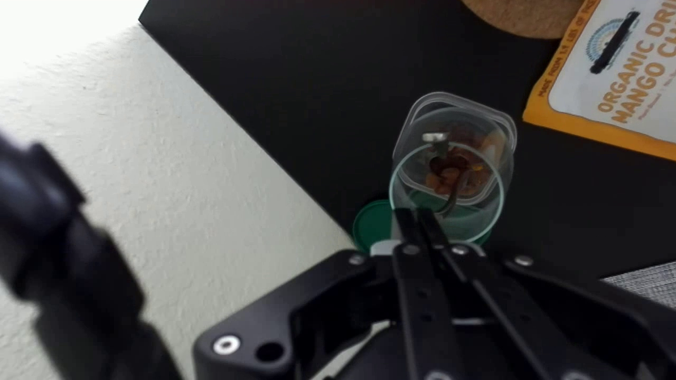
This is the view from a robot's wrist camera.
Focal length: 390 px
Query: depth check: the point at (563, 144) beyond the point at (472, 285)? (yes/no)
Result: Yes.
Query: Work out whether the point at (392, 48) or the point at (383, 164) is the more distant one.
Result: The point at (383, 164).
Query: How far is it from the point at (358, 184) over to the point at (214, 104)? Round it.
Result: 17 centimetres.
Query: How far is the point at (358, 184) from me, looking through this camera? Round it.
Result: 41 centimetres.
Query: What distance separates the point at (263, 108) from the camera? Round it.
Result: 39 centimetres.
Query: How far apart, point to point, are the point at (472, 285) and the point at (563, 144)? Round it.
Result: 28 centimetres.
